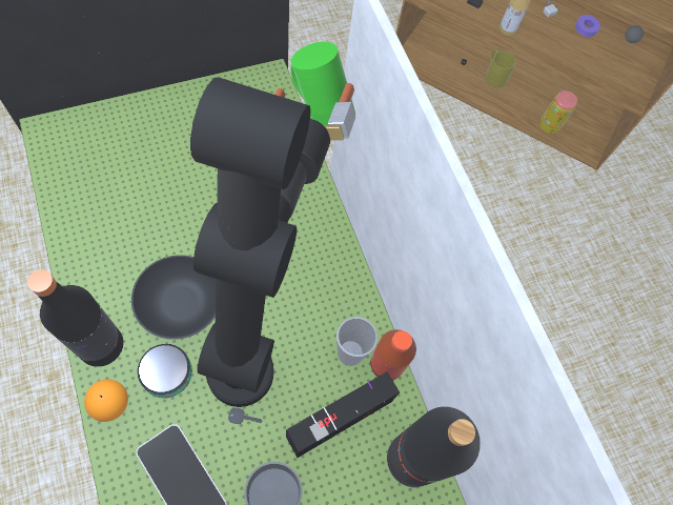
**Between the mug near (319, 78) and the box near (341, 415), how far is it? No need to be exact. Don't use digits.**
Five hundred three millimetres

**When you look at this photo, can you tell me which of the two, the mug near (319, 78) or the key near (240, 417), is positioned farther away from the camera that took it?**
The key

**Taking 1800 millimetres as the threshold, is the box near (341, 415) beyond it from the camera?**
Nope

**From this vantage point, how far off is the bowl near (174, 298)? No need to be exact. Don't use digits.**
One thousand one hundred twenty millimetres

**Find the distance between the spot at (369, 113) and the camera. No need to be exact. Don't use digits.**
One thousand four hundred seventeen millimetres

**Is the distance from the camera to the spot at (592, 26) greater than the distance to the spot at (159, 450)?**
Yep

